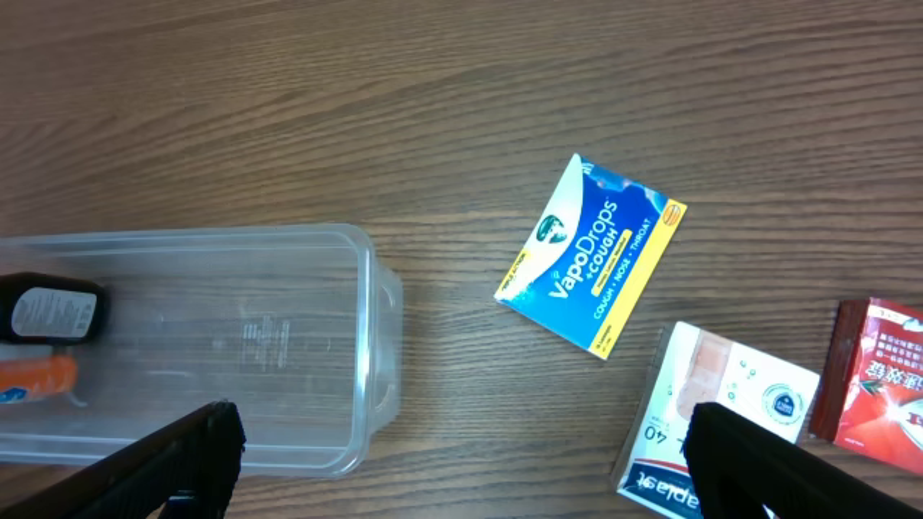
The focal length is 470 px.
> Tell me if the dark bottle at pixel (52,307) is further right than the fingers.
No.
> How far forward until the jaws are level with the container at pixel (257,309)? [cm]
24.4 cm.
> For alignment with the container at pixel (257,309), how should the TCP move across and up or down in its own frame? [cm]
Left by 15.9 cm, down by 11.8 cm.
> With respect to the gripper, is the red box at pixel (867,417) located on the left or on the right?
Right.
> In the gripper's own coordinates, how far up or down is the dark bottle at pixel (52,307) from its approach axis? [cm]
Down by 10.7 cm.
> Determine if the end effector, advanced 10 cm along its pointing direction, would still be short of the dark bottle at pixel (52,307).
Yes.
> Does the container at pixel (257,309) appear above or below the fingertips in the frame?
Above.
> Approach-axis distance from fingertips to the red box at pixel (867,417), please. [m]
0.128 m.
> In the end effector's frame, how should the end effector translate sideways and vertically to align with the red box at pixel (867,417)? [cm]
Right by 22.7 cm, down by 11.7 cm.
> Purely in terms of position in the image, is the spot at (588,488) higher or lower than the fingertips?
Lower.
